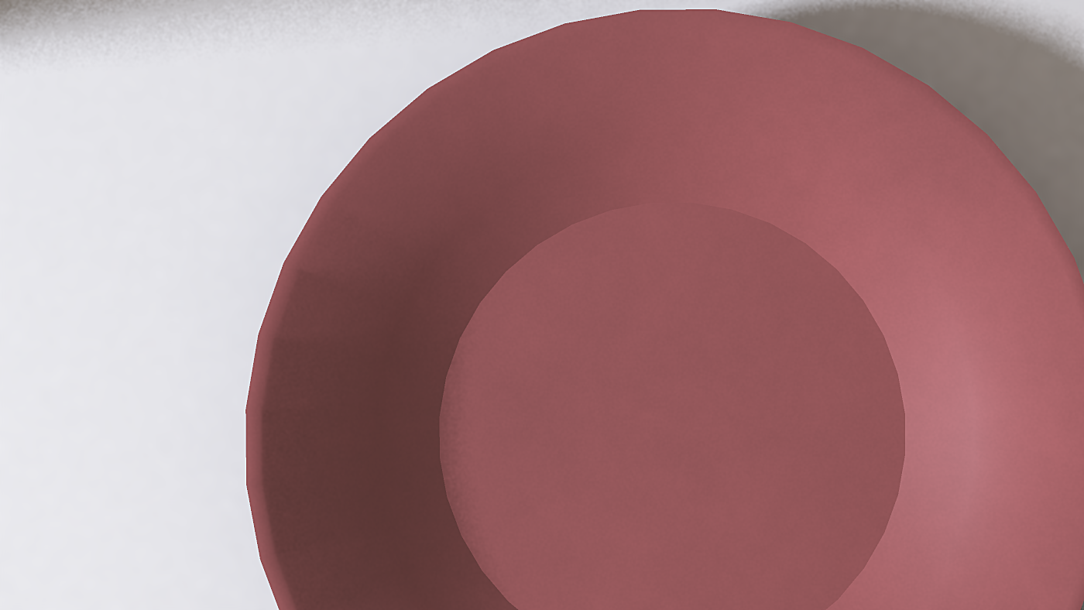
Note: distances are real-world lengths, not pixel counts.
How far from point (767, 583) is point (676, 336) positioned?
5.9cm

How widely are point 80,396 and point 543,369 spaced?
0.342 ft

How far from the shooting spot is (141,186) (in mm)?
360

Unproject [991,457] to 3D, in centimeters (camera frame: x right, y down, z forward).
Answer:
(9.7, 3.3, 34.9)

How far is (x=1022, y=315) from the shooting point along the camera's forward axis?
343 millimetres

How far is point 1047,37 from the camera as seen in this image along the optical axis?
360 millimetres

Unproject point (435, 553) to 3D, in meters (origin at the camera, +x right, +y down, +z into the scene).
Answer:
(-0.023, 0.055, 0.354)

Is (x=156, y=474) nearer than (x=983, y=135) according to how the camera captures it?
No

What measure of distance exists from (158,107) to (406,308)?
7.3cm

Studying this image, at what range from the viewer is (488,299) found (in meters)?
0.356

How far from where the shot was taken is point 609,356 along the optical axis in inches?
14.04

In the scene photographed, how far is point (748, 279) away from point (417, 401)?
0.078 metres

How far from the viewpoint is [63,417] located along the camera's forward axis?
36.1 centimetres

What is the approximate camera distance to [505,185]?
34.9 centimetres

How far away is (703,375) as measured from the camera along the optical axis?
357mm

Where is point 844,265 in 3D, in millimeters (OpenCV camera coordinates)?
(67, -9, 355)

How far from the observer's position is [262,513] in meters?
0.338

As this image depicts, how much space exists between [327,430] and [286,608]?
3.8 centimetres

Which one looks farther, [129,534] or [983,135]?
[129,534]

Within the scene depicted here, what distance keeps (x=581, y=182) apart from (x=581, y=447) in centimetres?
5.9
